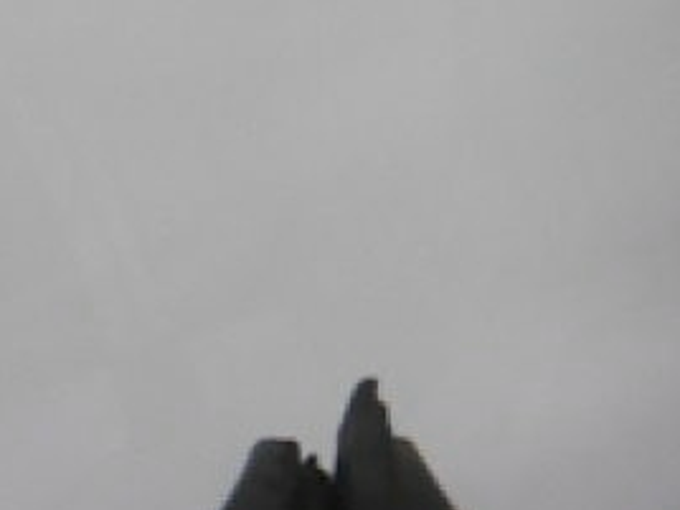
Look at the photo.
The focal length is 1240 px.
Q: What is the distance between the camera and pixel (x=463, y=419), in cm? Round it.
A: 37 cm.
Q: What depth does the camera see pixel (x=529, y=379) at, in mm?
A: 379 mm.
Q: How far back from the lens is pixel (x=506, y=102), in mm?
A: 339 mm.
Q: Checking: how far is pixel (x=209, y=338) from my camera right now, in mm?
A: 322 mm.
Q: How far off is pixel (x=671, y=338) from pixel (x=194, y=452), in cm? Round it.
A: 16 cm.
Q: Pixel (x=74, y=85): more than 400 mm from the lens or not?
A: No.
